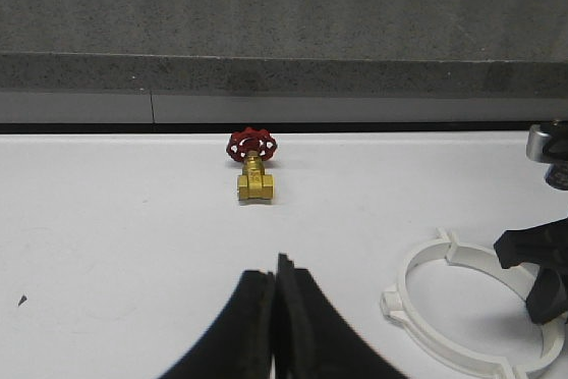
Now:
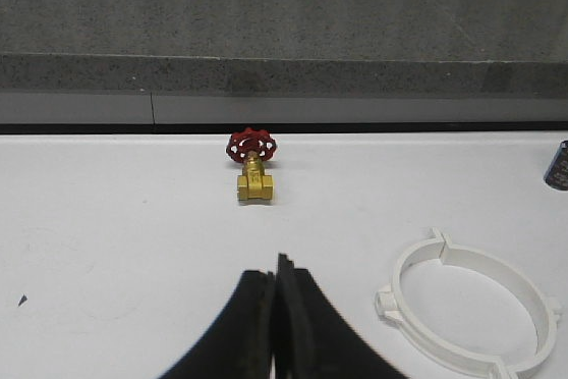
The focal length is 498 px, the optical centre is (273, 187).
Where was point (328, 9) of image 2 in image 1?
[328, 8]
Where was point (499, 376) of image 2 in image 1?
[504, 377]
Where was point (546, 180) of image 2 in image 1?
[547, 180]
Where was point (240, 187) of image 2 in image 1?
[240, 187]
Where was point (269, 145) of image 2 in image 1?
[269, 144]
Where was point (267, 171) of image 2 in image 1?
[267, 171]
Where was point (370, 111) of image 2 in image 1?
[370, 110]
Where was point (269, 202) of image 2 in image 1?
[269, 201]
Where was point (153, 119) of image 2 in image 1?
[152, 119]
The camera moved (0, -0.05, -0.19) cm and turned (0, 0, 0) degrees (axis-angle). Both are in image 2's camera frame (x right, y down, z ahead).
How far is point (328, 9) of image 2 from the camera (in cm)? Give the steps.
Match in image 1: (328, 8)
Lens distortion: small
With the camera's turn undone = (328, 8) rotated by (0, 0, 0) degrees = (328, 8)
Disparity in y = 8 − 9 = -1 px, too small to triangulate
Depth by eye ≈ 63.8 cm
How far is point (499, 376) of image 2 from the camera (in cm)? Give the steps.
Match in image 1: (504, 377)
Lens distortion: small
With the camera's turn undone = (504, 377) rotated by (0, 0, 0) degrees = (504, 377)
Disparity in x = 504 − 499 = 5 px, too small to triangulate
Depth by eye ≈ 34.7 cm
